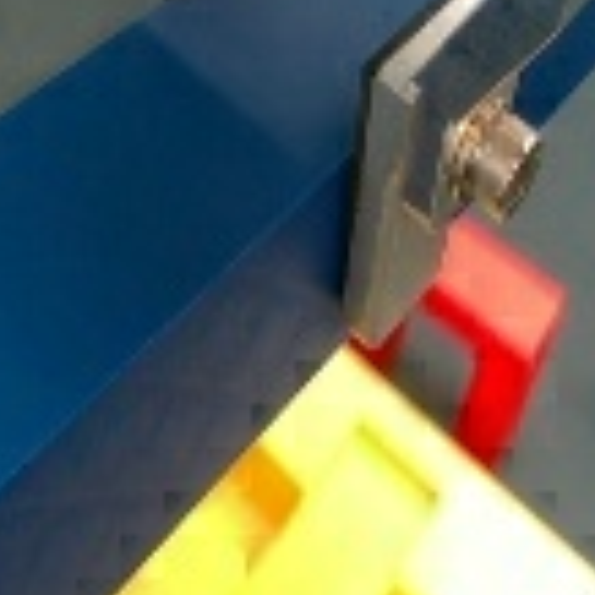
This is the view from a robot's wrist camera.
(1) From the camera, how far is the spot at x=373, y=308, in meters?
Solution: About 0.129 meters.
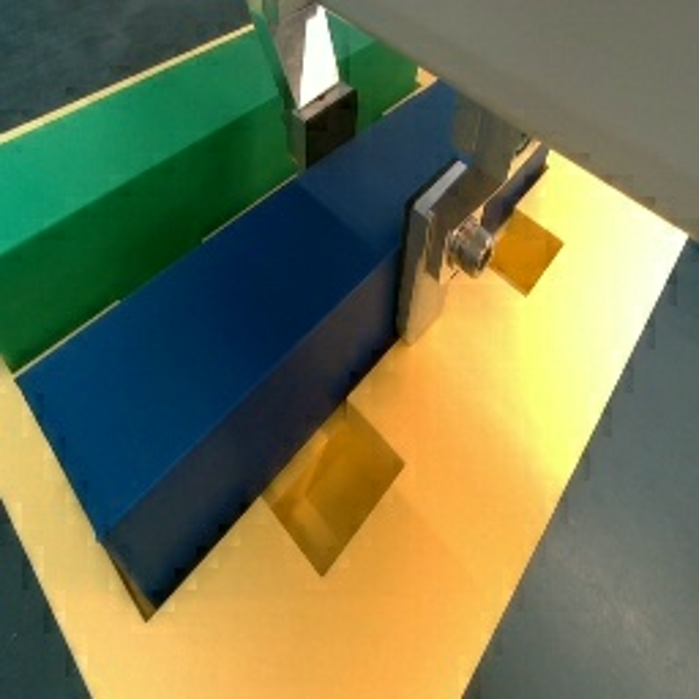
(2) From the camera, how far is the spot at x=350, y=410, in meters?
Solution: About 0.128 meters.
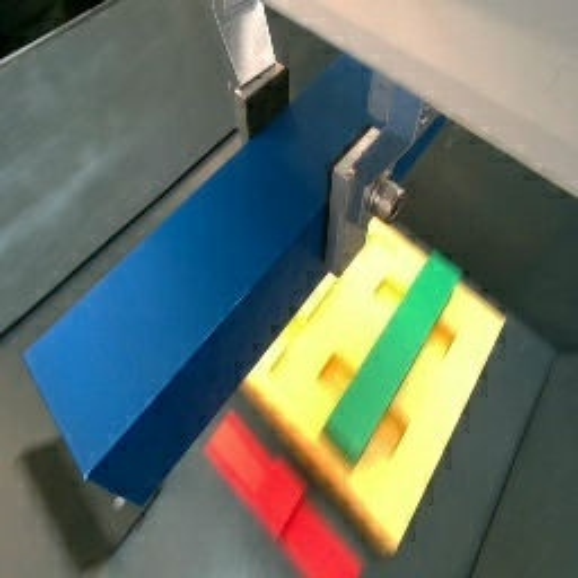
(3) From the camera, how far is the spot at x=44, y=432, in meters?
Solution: About 0.402 meters.
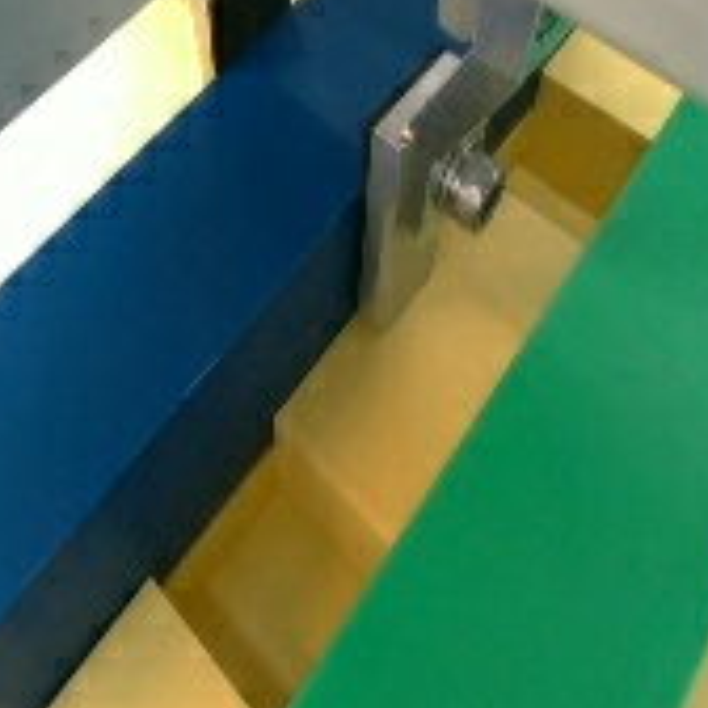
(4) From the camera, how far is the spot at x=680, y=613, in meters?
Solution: About 0.090 meters.
